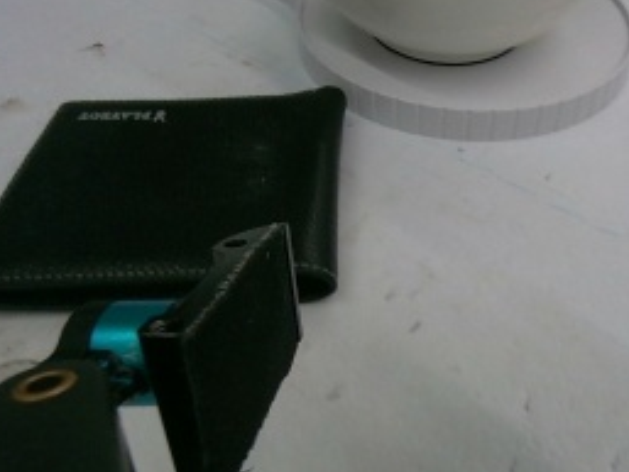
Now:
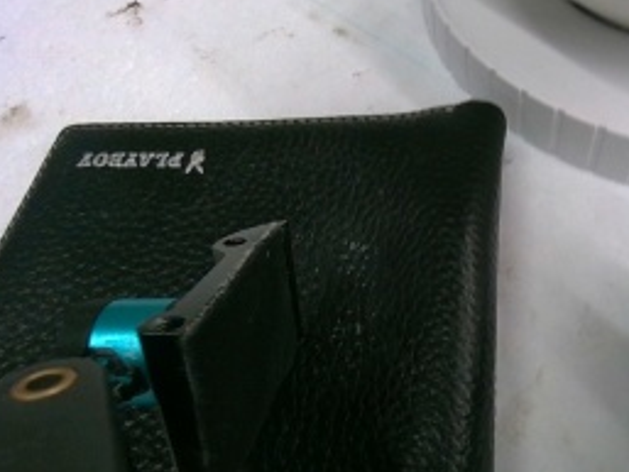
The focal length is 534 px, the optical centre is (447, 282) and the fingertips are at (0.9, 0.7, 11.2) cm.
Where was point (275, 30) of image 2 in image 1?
[202, 62]
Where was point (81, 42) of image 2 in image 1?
[59, 65]
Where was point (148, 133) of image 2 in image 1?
[124, 105]
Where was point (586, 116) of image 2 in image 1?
[389, 94]
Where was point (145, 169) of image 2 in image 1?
[125, 121]
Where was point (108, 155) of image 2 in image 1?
[99, 113]
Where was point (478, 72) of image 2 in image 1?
[331, 78]
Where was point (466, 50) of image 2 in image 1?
[324, 66]
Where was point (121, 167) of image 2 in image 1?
[108, 120]
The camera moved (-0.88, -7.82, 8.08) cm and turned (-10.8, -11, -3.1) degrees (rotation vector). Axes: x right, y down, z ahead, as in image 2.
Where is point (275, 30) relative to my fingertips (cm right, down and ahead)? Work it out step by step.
Match in image 1: (202, 62)
Lens distortion: small
Corrected for the turn = (202, 62) rotated by (10.8, 11, 3.1) degrees = (315, -58)
Disparity in y = -58 - 30 = -88 px
Pixels from centre = -58 - 282 = -340 px
Depth = (focal length * move down - pixels from centre * move ahead) / disparity = (534 * (-7.82) - (-340) * 8.08) / (-88) = (-4175.88 - (-2747.2)) / (-88) = -1428.68 / (-88) = 16.2 cm
Right of the camera = (x - centre x) * depth / focal length = (275 - 447) * 16.2 / 534 = -5.2 cm
Down from the camera = (y - centre y) * depth / focal length = (30 - 282) * 16.2 / 534 = -7.6 cm
From the fingertips = (right, down, depth) - fingertips = (-5.2, -7.6, 16.2) - (0.9, 0.7, 11.2) = (-6.1, -8.3, 5.0) cm
If I closed now, would that point be between the fingertips? no
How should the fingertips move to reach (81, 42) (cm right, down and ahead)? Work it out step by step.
Match in image 1: (59, 65)
Lens distortion: small
Corrected for the turn = (59, 65) rotated by (10.8, 11, 3.1) degrees = (184, -48)
Disparity in x = 184 - 81 = 103 px
Pixels from centre = 184 - 447 = -263 px
Depth = (focal length * move right - pixels from centre * move ahead) / disparity = (534 * (-0.88) - (-263) * 8.08) / 103 = (-469.92 - (-2125.04)) / 103 = 1655.12 / 103 = 16.1 cm
Right of the camera = (x - centre x) * depth / focal length = (81 - 447) * 16.1 / 534 = -11.0 cm
Down from the camera = (y - centre y) * depth / focal length = (42 - 282) * 16.1 / 534 = -7.2 cm
From the fingertips = (right, down, depth) - fingertips = (-11.0, -7.2, 16.1) - (0.9, 0.7, 11.2) = (-11.9, -7.9, 4.9) cm
If I closed now, would that point be between the fingertips? no
